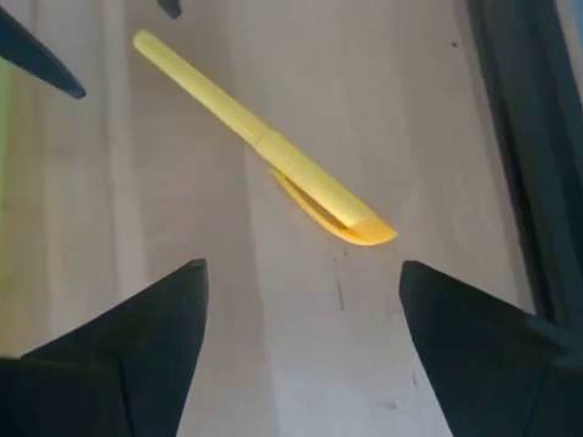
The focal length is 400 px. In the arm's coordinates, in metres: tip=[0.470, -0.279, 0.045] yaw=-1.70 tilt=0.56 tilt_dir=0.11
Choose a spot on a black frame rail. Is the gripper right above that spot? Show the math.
Black frame rail: pixel (541, 182)
Where the gripper would land: (317, 286)
Offset right in the image ≈ 0.080 m
Offset up in the image ≈ 0.036 m
Image right, in the arm's axes = (cos(yaw), sin(yaw)) = (cos(-1.70), sin(-1.70)) = (-0.129, -0.992)
Image up, in the arm's axes = (-sin(yaw), cos(yaw)) = (0.992, -0.129)
Move = offset right · image right + offset up · image up = 0.080 · (-0.129, -0.992) + 0.036 · (0.992, -0.129) = (0.025, -0.084) m
Target = tip + move = (0.470, -0.279) + (0.025, -0.084) = (0.495, -0.363) m
Length of the move = √(0.025² + (-0.084)²) = 0.088 m
Lined up (within 0.02 m)? 0.088 ≥ 0.02, so no
